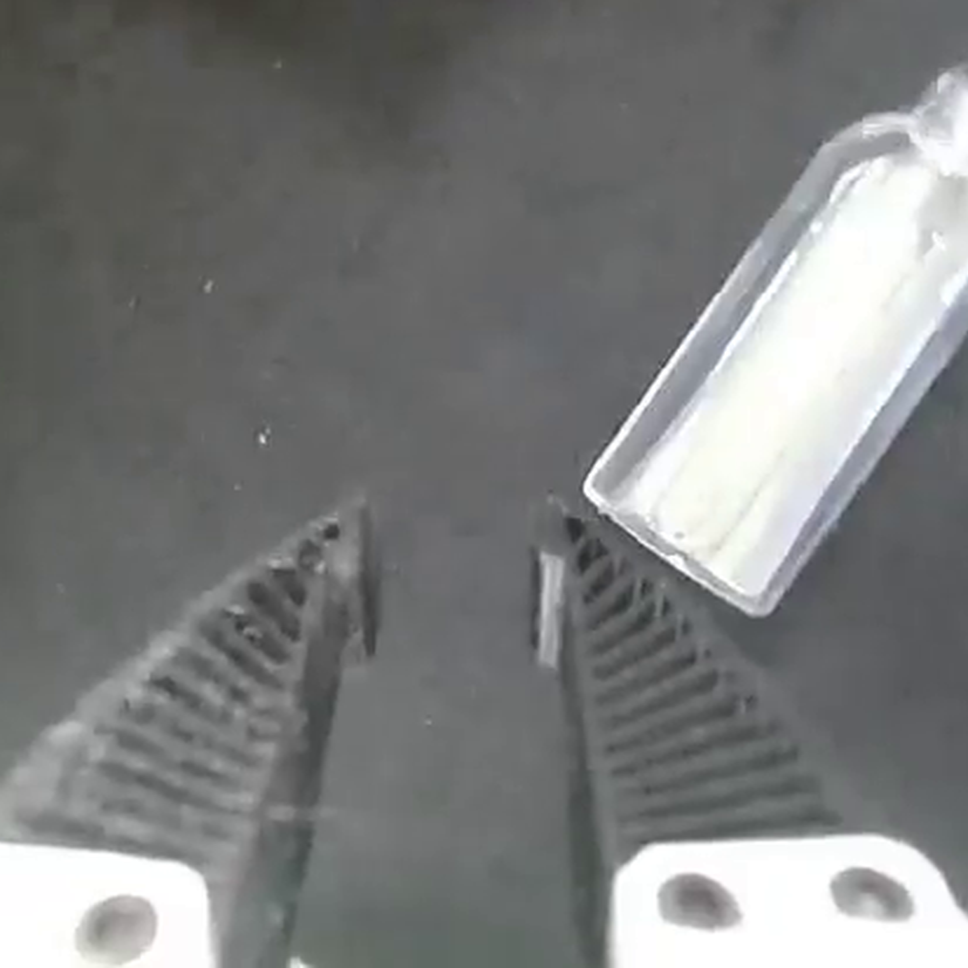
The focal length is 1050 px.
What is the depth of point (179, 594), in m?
0.22
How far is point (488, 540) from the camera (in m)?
0.23
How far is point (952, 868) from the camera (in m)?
0.25
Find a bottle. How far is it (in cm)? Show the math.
Position in the image: (859, 289)
Opposite edges: (750, 250), (931, 379)
Size in the image = √((931 - 750)² + (379 - 250)²) = 222 px
Physical size ≈ 5.2 cm
Distance = focal length · physical size / size in the image = 1050 · 5.2 / 222 = 24.6 cm
